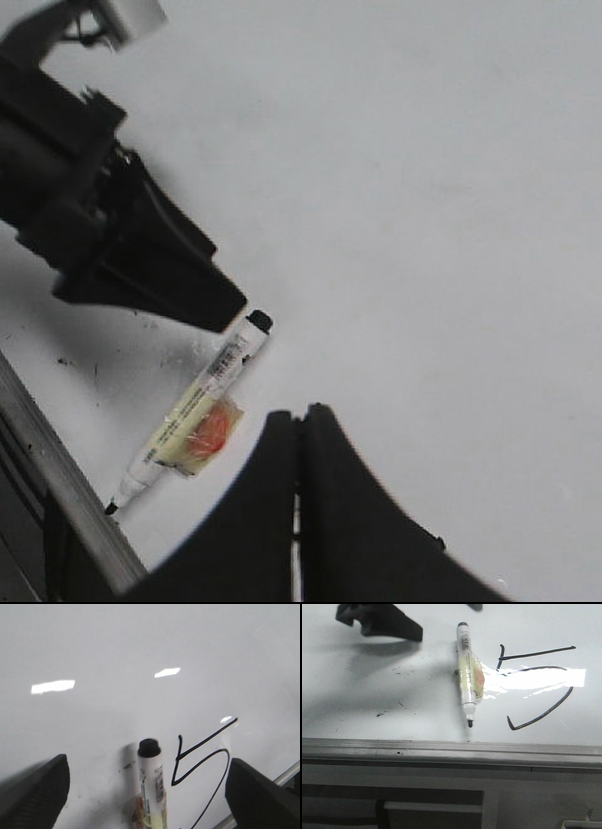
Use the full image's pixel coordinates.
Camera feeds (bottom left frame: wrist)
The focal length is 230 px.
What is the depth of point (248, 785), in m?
0.095
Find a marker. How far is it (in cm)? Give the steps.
Position in the image: (152, 782)
Opposite edges: (141, 785), (163, 782)
Apparent span = √((163 − 141)² + (785 − 782)²) = 22 px
Actual span ≈ 1.6 cm
Depth = focal length × actual span ÷ apparent span = 230 × 1.6 ÷ 22 = 16.7 cm
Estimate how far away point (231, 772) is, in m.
0.110
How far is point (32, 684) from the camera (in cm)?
12.2
